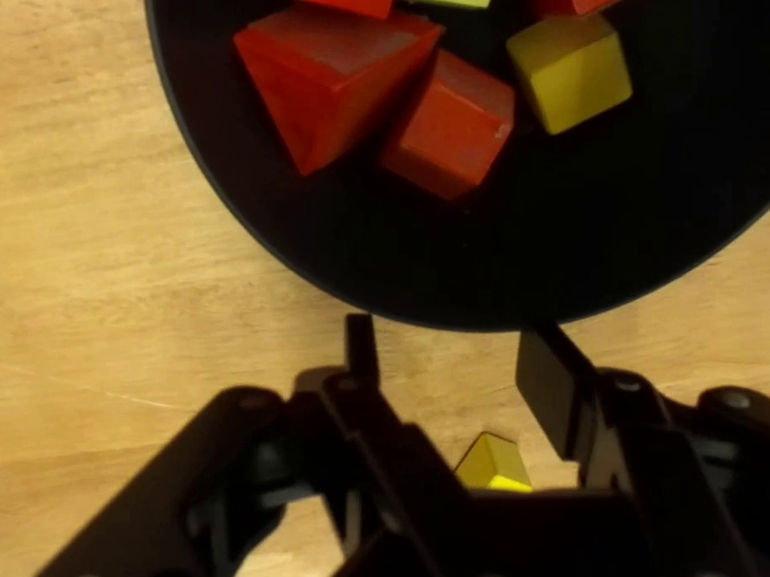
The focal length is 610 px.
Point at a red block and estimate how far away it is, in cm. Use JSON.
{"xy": [334, 61], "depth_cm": 16.1}
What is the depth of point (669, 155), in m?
0.188
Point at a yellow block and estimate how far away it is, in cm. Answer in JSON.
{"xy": [565, 51], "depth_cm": 18.5}
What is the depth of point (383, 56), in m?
0.161
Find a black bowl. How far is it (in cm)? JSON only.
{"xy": [613, 199], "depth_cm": 19.6}
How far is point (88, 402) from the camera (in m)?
0.268
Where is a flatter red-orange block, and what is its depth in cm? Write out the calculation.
Pixel: (449, 136)
Opposite edges: (421, 186), (485, 72)
Span in the image = sqrt((485 - 421)^2 + (186 - 72)^2) = 131 px
Real span: about 3.8 cm
Depth = focal length * real span / span in the image = 610 * 3.8 / 131 = 17.7 cm
